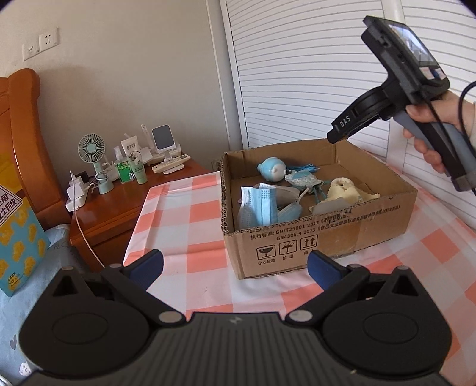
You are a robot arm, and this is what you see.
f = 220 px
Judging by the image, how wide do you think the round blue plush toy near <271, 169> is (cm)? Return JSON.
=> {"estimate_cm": 4.6}
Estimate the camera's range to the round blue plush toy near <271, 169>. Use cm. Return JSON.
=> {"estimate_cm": 39.3}
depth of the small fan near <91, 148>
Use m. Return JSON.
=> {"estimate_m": 0.618}
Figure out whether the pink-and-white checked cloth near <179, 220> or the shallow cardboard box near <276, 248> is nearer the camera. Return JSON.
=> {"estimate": "shallow cardboard box"}
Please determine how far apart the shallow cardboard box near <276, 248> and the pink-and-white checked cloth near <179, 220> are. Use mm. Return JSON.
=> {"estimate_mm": 210}
